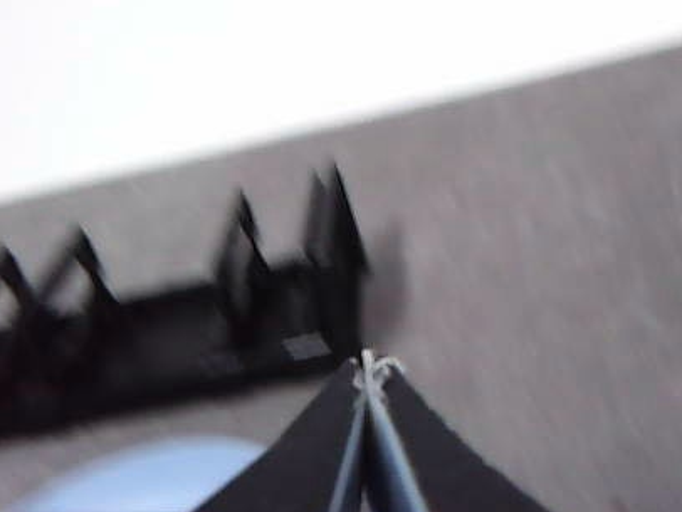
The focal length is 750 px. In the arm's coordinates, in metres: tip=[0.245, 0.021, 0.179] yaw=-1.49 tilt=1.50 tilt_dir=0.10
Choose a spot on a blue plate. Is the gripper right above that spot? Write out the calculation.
Blue plate: pixel (145, 477)
Going straight down, the gripper lands: below the image
Error right in the image ≈ -0.149 m
Error up in the image ≈ 0.173 m
Image right, in the arm's axes = (cos(yaw), sin(yaw)) = (cos(-1.49), sin(-1.49)) = (0.081, -0.997)
Image up, in the arm's axes = (-sin(yaw), cos(yaw)) = (0.997, 0.081)
Move = error right × image right + error up × image up = -0.149 × (0.081, -0.997) + 0.173 × (0.997, 0.081) = (0.160, 0.163) m
Target = tip + move = (0.245, 0.021) + (0.160, 0.163) = (0.405, 0.184) m
Length of the move = √(0.160² + 0.163²) = 0.228 m
Lined up (within 0.02 m)? 0.228 ≥ 0.02, so no
